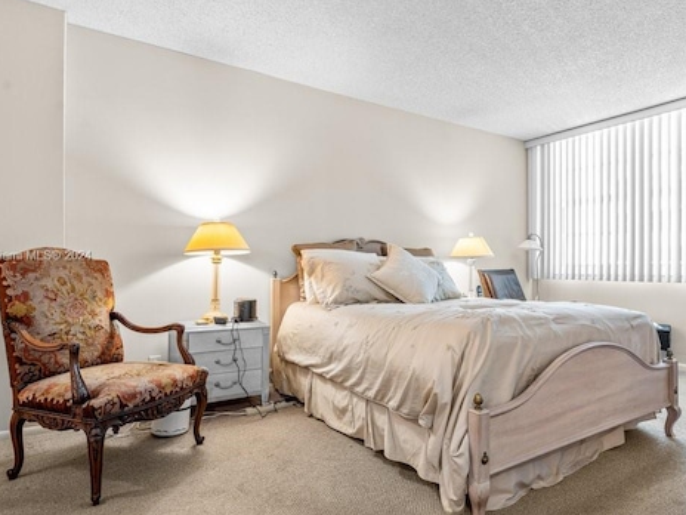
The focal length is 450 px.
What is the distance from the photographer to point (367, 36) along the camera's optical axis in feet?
10.4

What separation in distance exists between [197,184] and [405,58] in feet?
6.17

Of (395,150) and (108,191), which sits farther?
(395,150)

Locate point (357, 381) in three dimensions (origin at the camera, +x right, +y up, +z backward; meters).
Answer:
(0.09, -0.68, -2.50)

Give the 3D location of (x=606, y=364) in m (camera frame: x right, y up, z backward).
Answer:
(1.36, -0.55, -2.22)

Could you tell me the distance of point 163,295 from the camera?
3435 mm

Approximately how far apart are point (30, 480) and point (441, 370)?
79.7 inches

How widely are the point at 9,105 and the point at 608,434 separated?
3974mm

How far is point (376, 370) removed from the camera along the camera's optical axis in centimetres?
236

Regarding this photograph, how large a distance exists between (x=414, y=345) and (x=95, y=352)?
69.8 inches

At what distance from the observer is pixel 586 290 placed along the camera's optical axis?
16.7 ft

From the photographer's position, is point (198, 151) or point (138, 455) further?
point (198, 151)

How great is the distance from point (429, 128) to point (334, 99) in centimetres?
118

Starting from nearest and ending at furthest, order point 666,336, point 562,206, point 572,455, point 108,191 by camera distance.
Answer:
point 572,455 < point 108,191 < point 666,336 < point 562,206

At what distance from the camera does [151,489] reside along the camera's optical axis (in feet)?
7.07

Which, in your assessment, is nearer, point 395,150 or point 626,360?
point 626,360

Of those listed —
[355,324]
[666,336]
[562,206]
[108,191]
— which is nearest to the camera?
[355,324]

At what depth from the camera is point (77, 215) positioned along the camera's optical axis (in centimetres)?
318

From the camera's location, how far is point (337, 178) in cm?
421

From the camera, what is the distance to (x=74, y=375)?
6.69 ft

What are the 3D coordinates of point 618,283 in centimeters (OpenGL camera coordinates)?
(306, -29, -477)

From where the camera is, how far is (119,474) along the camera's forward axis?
232cm

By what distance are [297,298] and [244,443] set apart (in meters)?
1.33
